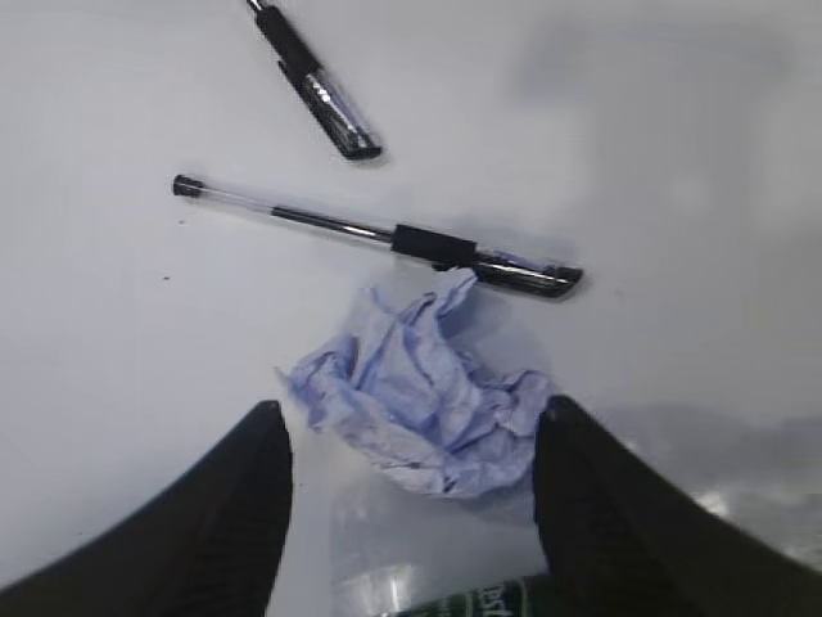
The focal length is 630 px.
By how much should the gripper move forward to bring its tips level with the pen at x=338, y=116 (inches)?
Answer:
Close to 5.4 inches.
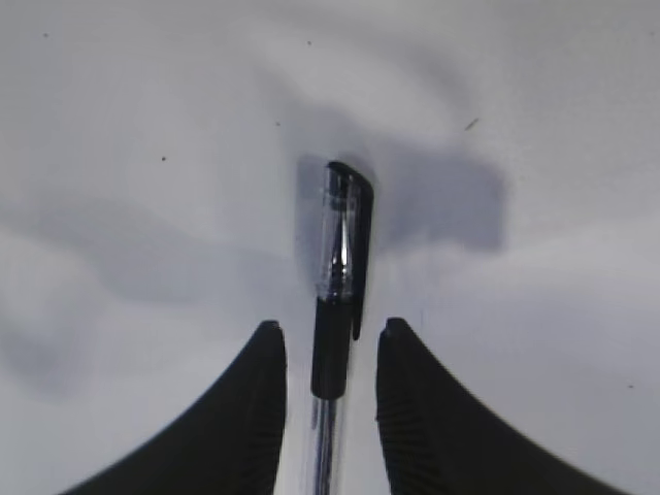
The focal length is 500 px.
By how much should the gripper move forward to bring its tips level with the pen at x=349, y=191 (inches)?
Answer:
Close to 0.8 inches.
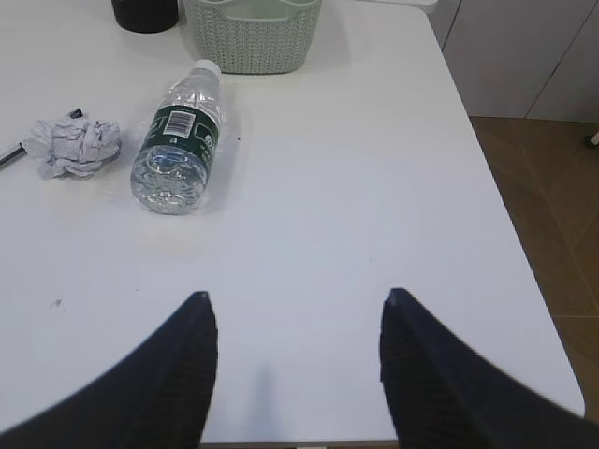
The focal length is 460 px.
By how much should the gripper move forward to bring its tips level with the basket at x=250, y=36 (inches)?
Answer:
Close to 16.8 inches.
